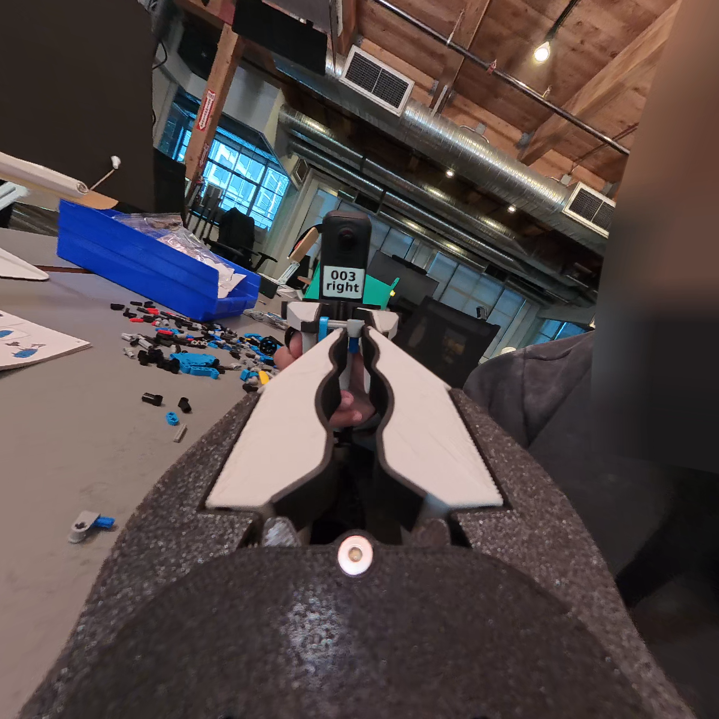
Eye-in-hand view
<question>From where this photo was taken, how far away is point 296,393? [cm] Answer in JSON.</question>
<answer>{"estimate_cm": 9.3}</answer>
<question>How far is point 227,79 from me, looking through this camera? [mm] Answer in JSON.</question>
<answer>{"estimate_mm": 3702}</answer>
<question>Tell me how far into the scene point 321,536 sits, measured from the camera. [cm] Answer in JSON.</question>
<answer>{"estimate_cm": 22.7}</answer>
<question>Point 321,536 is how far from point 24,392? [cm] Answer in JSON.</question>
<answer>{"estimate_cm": 25.0}</answer>
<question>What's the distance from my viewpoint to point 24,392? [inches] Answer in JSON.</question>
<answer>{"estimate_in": 9.0}</answer>
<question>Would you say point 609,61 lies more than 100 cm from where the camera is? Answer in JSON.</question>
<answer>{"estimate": true}</answer>
